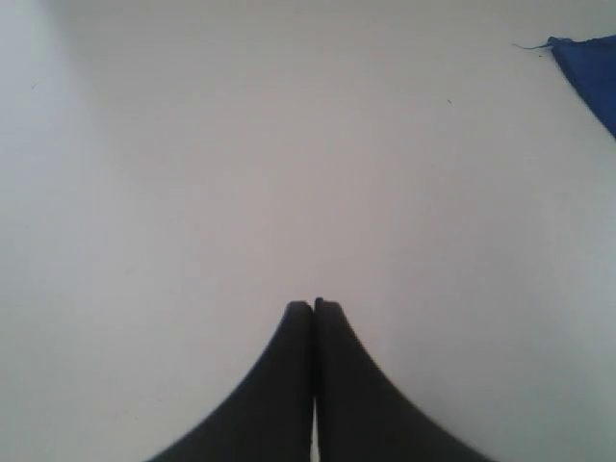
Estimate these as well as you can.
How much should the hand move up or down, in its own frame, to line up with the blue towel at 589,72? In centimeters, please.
up 3.9 centimeters
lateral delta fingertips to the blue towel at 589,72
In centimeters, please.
right 23.1 centimeters
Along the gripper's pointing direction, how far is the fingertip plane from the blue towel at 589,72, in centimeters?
~30.6 centimeters
